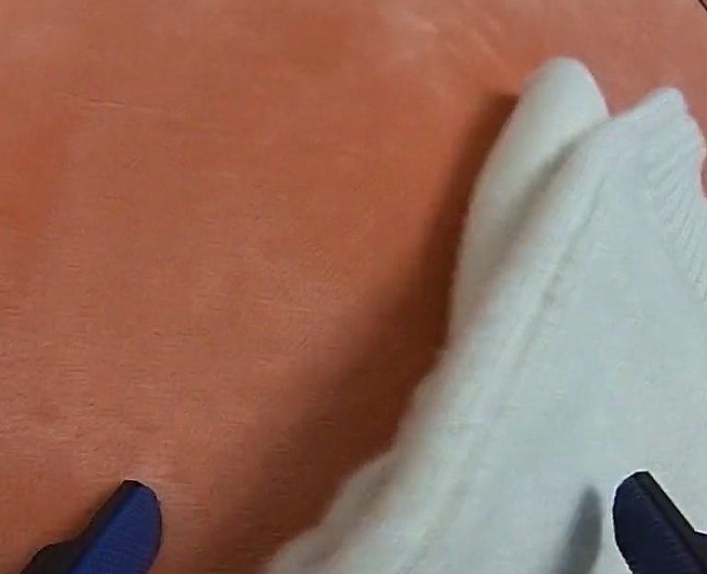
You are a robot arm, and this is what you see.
Estimate the camera's range to the orange bedspread located at x=106, y=130. Round it.
The z-distance from the camera to the orange bedspread located at x=106, y=130 is 5 inches.
Which one's nearer, the cream knitted sweater located at x=608, y=400 or the spot at x=503, y=402?
Weighing the cream knitted sweater located at x=608, y=400 against the spot at x=503, y=402 for camera distance, the nearer is the spot at x=503, y=402.
The orange bedspread located at x=106, y=130 and the spot at x=355, y=326: distance? Round it.
The Euclidean distance from the orange bedspread located at x=106, y=130 to the spot at x=355, y=326 measures 3 inches.
What's the camera depth reading for the spot at x=516, y=84? Round it.
The spot at x=516, y=84 sits 10 inches from the camera.
